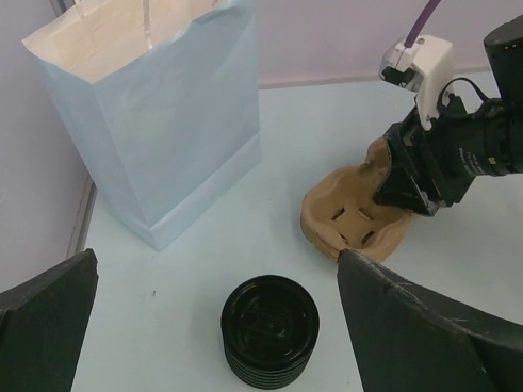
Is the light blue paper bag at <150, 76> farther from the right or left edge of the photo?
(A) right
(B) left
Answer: (A)
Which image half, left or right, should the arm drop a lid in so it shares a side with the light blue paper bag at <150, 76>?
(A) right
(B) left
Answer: (B)
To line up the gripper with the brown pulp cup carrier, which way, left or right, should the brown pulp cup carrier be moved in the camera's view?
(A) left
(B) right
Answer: (A)
